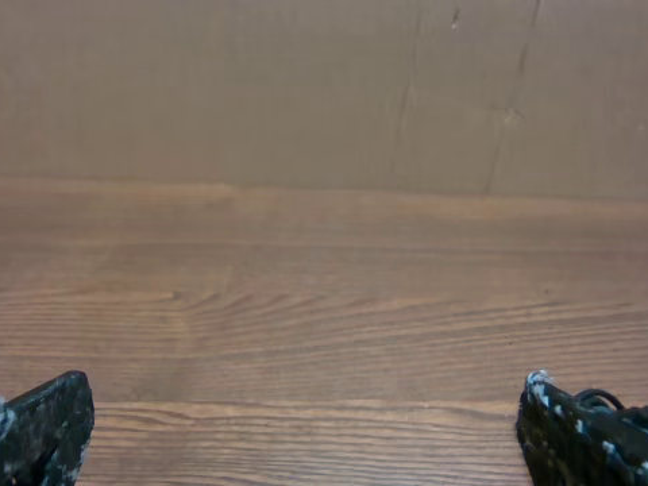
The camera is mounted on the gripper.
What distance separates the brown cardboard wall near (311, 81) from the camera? Estimated at 556 mm.
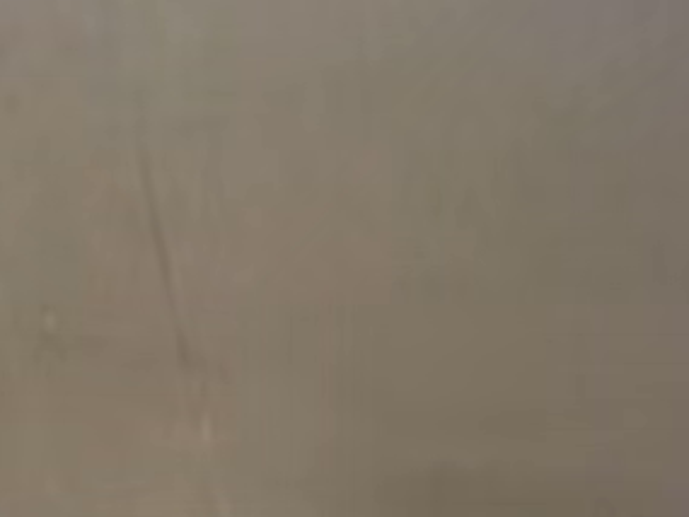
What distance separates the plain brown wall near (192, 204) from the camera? Estimated at 493 mm.
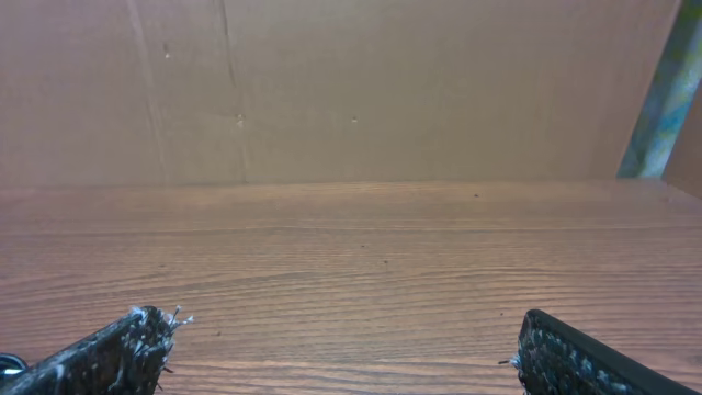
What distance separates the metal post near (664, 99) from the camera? Estimated at 581 mm.
